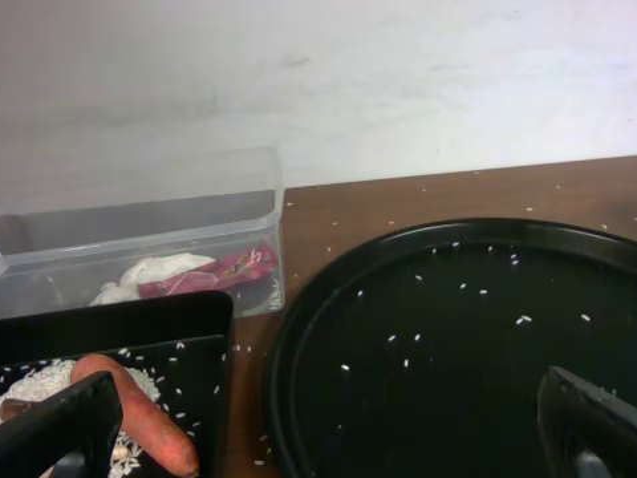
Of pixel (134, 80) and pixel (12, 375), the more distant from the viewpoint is pixel (134, 80).
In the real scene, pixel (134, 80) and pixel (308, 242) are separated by 32 cm, point to point.
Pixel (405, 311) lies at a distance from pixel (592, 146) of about 44 cm.
